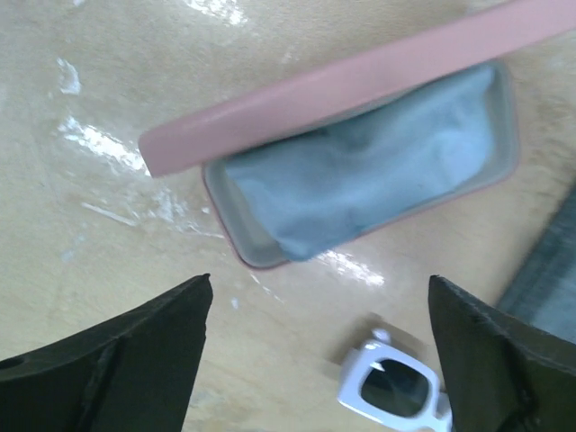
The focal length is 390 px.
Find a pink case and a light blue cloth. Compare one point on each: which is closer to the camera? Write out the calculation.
Pink case: at (321, 96), depth ≈ 11.3 cm
Light blue cloth: at (329, 182), depth ≈ 19.9 cm
Depths: 11.3 < 19.9
Closer: pink case
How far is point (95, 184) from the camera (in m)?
0.188
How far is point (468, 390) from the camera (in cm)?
10.4
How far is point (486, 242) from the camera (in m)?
0.245
